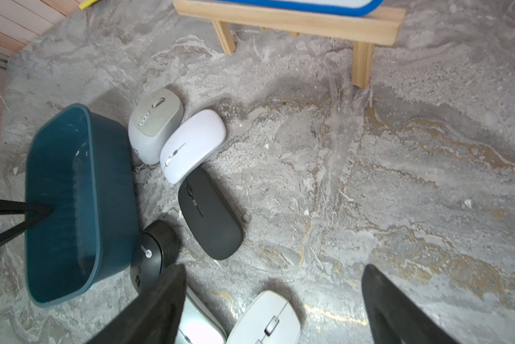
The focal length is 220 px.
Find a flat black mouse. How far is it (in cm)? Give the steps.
Position in the image: (211, 219)
Edge pixels: (184, 180), (234, 252)
Apparent size = √((234 - 184)² + (252 - 180)²) = 88 px
Real size ≈ 11.0 cm
Depth = focal length × real size / apparent size = 220 × 11.0 / 88 = 27.5 cm
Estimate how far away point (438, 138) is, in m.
0.204
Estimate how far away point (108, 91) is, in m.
0.410
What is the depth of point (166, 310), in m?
0.069
